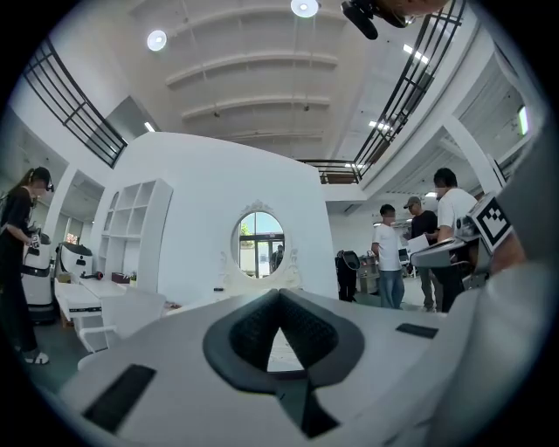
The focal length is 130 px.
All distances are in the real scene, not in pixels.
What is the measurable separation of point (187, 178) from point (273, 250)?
4.183ft

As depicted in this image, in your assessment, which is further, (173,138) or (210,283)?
(173,138)

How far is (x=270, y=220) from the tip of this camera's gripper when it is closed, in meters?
1.056

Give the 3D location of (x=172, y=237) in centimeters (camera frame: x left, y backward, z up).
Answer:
(104.6, -110.1, -16.0)

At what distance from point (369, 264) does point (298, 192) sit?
3.912m

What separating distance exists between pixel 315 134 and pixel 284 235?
5.421 meters

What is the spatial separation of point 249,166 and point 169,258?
124.5 cm

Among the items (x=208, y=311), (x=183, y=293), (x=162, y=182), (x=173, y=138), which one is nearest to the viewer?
(x=208, y=311)

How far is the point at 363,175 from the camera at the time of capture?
121.39 inches

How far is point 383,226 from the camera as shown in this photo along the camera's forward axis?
5.261 ft

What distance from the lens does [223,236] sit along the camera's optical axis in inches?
43.20

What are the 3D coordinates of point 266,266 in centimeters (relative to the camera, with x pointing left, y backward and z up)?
(9.1, -103.5, -37.2)

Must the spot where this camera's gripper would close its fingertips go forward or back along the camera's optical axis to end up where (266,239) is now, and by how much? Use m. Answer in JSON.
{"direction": "forward", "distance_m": 1.003}

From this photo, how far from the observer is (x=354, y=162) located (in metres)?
3.411

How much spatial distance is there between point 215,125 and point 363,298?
7284 millimetres

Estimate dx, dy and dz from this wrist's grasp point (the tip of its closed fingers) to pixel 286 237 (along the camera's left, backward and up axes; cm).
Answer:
(-6.4, -93.9, -8.3)

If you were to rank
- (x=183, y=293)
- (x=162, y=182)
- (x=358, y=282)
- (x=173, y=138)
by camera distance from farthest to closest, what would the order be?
1. (x=358, y=282)
2. (x=173, y=138)
3. (x=162, y=182)
4. (x=183, y=293)

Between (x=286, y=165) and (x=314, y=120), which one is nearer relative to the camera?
(x=286, y=165)

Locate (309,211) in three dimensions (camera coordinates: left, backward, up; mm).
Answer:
(-290, -1188, 85)

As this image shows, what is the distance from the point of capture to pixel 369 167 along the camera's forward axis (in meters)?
3.049

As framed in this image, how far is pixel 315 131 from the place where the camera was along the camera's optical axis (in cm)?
466.0

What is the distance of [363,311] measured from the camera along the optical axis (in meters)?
0.059

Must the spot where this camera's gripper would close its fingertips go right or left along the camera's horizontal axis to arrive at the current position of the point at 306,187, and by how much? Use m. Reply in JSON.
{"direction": "right", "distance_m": 0.273}

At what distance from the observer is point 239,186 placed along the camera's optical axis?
1.261 meters

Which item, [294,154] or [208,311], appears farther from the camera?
[294,154]

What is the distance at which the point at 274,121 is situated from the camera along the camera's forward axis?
167.67 inches

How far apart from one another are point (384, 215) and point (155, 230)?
110.90 inches
